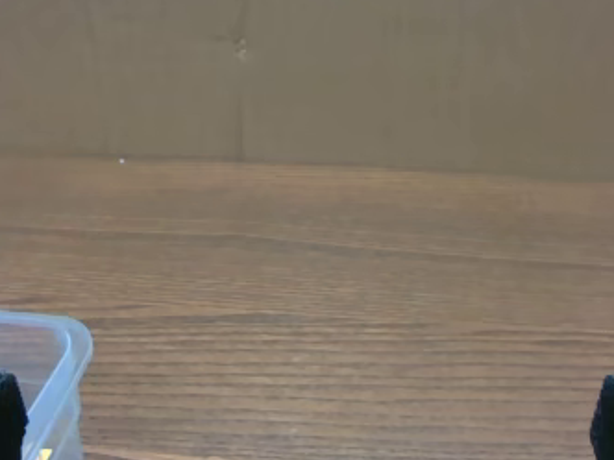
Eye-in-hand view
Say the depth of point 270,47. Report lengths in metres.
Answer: 0.577
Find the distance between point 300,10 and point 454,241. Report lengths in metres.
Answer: 0.259
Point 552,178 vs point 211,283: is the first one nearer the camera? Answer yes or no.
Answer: no
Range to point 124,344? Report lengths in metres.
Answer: 0.385
